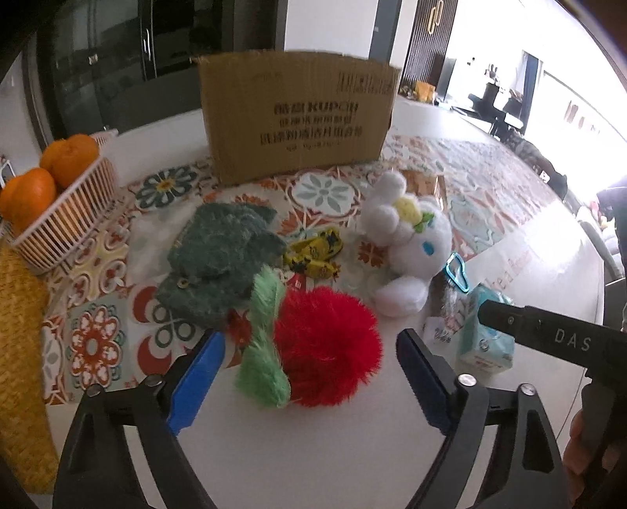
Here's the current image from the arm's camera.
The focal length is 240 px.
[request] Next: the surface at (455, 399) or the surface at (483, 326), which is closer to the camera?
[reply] surface at (455, 399)
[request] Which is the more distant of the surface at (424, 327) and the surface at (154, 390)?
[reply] surface at (424, 327)
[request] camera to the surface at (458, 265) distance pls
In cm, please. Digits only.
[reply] 21.8
